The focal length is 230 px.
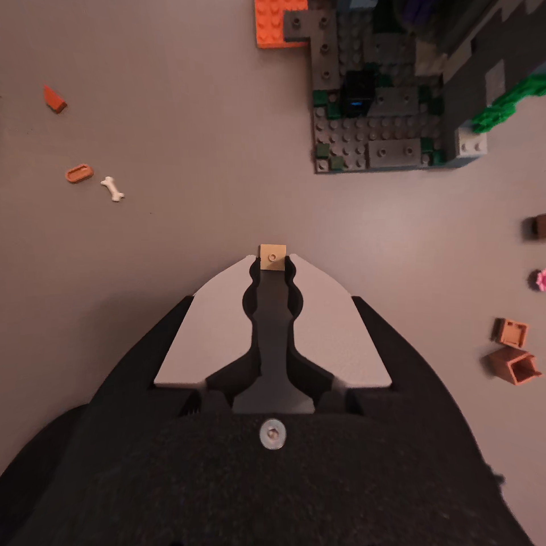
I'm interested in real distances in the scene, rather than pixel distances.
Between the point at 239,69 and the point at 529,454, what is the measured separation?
1.040ft

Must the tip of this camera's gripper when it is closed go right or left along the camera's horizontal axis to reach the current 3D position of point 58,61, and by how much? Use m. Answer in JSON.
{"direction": "left", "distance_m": 0.134}

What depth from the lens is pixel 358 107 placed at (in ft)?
0.45

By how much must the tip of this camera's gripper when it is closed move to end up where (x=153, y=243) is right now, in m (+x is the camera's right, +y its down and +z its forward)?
(-0.077, -0.010, 0.002)

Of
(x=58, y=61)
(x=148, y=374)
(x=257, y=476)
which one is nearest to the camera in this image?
(x=257, y=476)

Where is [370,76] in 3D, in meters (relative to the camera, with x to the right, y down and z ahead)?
(0.054, -0.110, 0.128)

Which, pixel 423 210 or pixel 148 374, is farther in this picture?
pixel 423 210

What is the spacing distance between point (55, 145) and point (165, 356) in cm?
16.4

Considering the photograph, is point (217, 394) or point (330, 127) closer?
point (217, 394)

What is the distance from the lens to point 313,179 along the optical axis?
14.8 cm

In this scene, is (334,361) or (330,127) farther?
(330,127)

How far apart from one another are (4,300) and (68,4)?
0.19 m

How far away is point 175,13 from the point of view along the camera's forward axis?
14.4cm

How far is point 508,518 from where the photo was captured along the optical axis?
0.04 metres

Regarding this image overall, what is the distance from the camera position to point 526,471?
0.505 feet

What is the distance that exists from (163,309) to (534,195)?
0.26 m

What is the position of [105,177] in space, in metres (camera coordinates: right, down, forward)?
(-0.106, -0.060, 0.145)

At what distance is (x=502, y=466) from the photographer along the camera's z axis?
154 millimetres

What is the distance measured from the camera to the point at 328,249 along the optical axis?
14.9 centimetres

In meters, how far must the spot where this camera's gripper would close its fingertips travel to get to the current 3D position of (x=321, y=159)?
0.07

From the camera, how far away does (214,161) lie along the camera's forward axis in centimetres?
14.6

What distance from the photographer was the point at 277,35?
14.1 cm

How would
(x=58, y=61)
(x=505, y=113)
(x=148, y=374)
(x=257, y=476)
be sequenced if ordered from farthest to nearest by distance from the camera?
1. (x=58, y=61)
2. (x=505, y=113)
3. (x=148, y=374)
4. (x=257, y=476)

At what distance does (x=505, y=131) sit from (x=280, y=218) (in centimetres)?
15.9

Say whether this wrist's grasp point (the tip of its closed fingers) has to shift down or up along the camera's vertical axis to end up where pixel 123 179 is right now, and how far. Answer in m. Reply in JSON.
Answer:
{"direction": "up", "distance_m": 0.050}

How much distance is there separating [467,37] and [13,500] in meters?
0.36

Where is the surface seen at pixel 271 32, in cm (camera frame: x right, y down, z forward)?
(-0.1, -14.9, 14.2)
